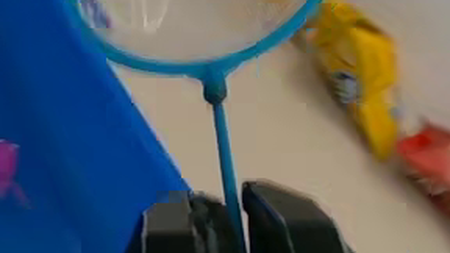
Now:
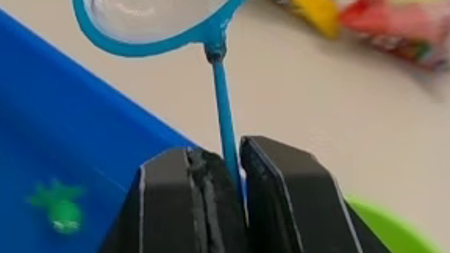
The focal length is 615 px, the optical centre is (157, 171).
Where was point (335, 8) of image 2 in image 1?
[395, 131]
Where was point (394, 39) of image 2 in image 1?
[442, 188]
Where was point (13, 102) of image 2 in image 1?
[27, 95]
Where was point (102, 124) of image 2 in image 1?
[112, 162]
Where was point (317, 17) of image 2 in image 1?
[374, 133]
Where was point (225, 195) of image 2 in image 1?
on the gripper
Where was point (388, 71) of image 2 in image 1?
[424, 217]
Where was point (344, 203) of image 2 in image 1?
on the gripper
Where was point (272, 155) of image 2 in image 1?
on the gripper
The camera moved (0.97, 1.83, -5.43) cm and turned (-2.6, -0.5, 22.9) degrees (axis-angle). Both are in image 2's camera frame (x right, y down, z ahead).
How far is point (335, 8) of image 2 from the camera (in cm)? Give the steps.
Same point in image 1: (395, 131)
Lens distortion: small
With the camera's turn undone = (395, 131) rotated by (2.6, 0.5, -22.9) degrees = (363, 12)
Parallax in x = 363 - 335 = 28 px
Pixels from centre = 363 - 157 = 206 px
Depth = (focal length * move right - pixels from centre * move ahead) / parallax = (615 * 0.97 - 206 * (-5.43)) / 28 = (596.55 - (-1118.58)) / 28 = 1715.13 / 28 = 61.3 cm
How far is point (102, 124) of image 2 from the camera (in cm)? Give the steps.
Same point in image 1: (112, 162)
Lens distortion: small
With the camera's turn undone = (112, 162) rotated by (2.6, 0.5, -22.9) degrees = (112, 152)
Parallax in y = 152 - 124 = 28 px
Pixels from centre = 152 - 171 = -19 px
Depth = (focal length * move down - pixels from centre * move ahead) / parallax = (615 * 1.83 - (-19) * (-5.43)) / 28 = (1125.45 - 103.17) / 28 = 1022.28 / 28 = 36.5 cm
